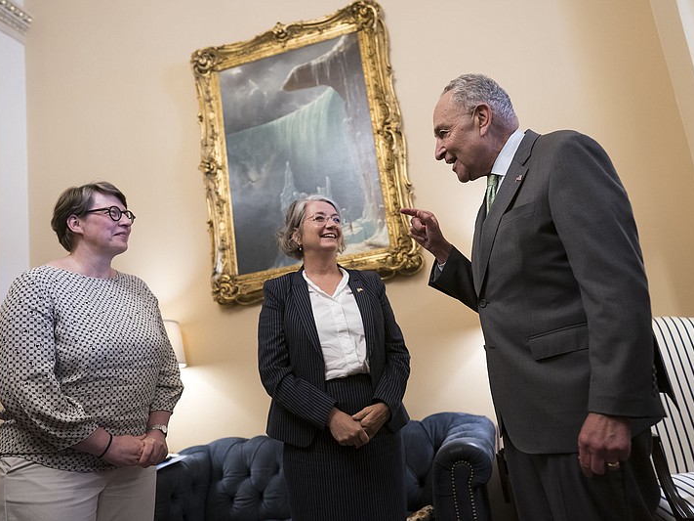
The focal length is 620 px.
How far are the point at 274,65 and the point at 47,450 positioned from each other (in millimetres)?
3096

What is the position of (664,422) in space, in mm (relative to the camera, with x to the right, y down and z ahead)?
(1505, 769, 2904)

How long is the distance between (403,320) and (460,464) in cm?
133

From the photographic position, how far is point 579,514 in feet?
4.68

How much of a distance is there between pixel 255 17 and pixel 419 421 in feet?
10.1

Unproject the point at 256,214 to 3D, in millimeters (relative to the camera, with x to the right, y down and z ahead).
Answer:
(-623, -315, 4234)

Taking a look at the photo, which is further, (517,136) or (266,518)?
(266,518)

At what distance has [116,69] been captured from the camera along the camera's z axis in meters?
4.85

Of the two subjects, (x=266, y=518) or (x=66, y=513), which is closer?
(x=66, y=513)

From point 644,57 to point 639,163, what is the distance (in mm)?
659

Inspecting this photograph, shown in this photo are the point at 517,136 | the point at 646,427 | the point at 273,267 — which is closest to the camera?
the point at 646,427

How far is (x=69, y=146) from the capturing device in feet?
16.0

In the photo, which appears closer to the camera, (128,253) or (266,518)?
(266,518)

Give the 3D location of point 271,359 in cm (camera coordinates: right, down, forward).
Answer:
(-29, 37, 235)

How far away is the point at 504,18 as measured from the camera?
155 inches

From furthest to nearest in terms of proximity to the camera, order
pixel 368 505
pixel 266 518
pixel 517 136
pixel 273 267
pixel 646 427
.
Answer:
pixel 273 267 > pixel 266 518 > pixel 368 505 > pixel 517 136 > pixel 646 427

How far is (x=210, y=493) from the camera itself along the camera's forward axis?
3584mm

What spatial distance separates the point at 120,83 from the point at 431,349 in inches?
124

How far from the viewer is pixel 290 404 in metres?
2.23

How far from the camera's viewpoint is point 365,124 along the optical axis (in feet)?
13.4

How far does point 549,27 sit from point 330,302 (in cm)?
252

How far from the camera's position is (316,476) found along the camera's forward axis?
2.23 metres

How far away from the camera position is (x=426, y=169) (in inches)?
156
